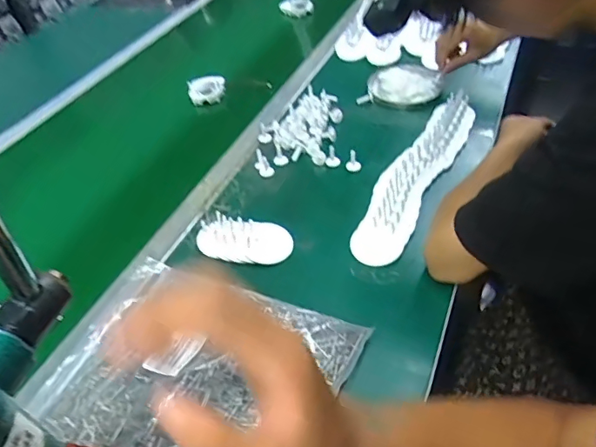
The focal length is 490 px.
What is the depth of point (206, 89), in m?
0.902
